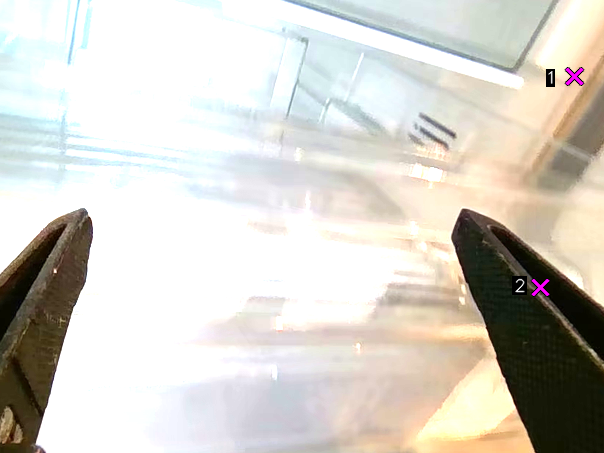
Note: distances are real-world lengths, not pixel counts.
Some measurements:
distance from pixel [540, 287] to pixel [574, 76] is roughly 0.36 metres
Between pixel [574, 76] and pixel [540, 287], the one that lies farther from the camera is pixel [574, 76].
